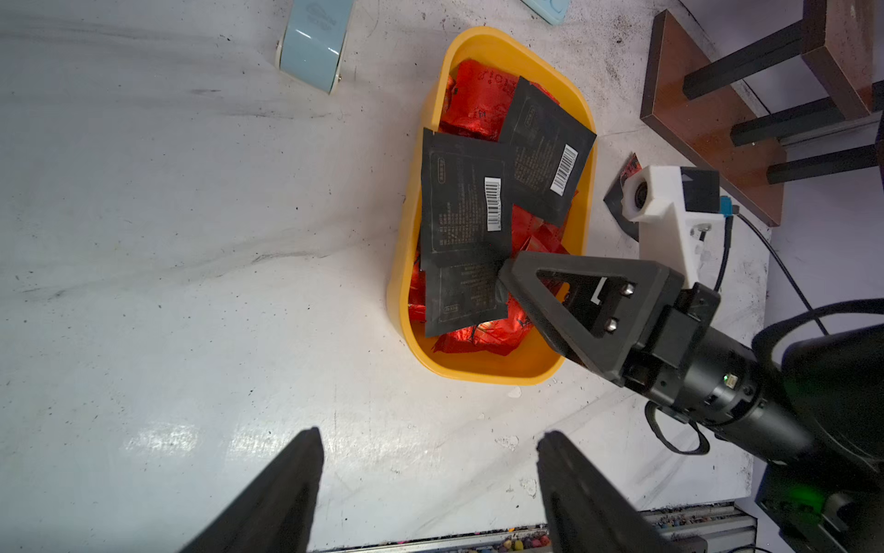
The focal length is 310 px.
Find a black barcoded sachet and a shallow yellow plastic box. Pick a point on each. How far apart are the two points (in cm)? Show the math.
Black barcoded sachet: at (550, 139), depth ≈ 24.6 cm
Shallow yellow plastic box: at (532, 371), depth ≈ 25.2 cm
Offset across the image ≈ 17.4 cm
Depth offset = 25.2 - 24.6 = 0.6 cm
Straight-line distance = sqrt(offset across the image^2 + depth offset^2) = sqrt(17.4^2 + 0.6^2) = 17.4 cm
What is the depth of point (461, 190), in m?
0.22
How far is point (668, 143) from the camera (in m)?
0.46
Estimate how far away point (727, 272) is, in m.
0.55
